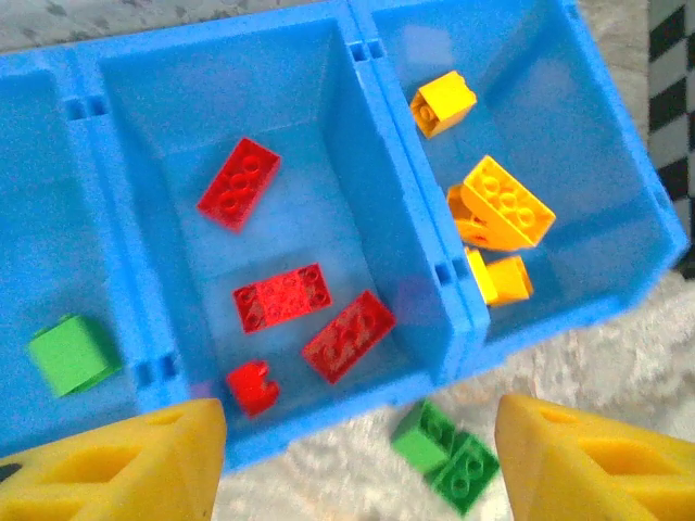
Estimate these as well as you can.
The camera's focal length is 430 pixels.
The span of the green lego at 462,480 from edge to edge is 0.045 m.
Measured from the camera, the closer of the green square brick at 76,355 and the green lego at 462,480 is the green square brick.
